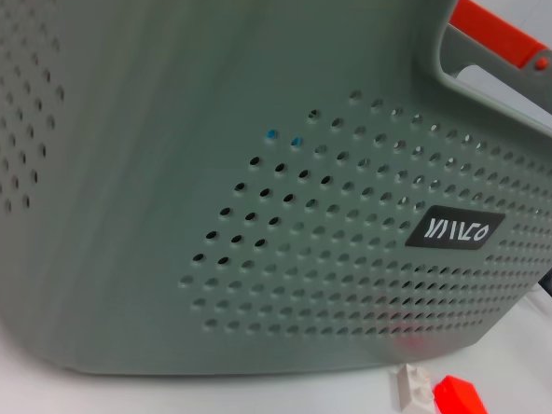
Assess if the surface at 253,121 is at a larger distance from the camera than the surface at 186,381.
Answer:
no
Which one is more in the foreground, the surface at 241,271 or the surface at 269,41? Use a full sentence.
Answer:
Of the surface at 241,271 and the surface at 269,41, nearest the camera position is the surface at 269,41.
What depth does the camera see the surface at 447,223 at, in m? Use a full sentence.
Answer:
The range from the camera to the surface at 447,223 is 0.243 m.
How distant is the surface at 241,271 from the surface at 269,41, in m? Use a full sentence.
Answer:
The surface at 241,271 lies at a distance from the surface at 269,41 of about 0.086 m.
Give me the direct distance from the surface at 447,223 to the surface at 253,121. (Unit: m) Use a full sentence.
Answer:
Measured point to point, the surface at 447,223 and the surface at 253,121 are 0.116 m apart.
I'd like to know which is nearer the camera: the surface at 432,305 or the surface at 307,315. Use a full sentence.
Answer:
When the surface at 432,305 and the surface at 307,315 are compared by distance to the camera, the closer is the surface at 307,315.
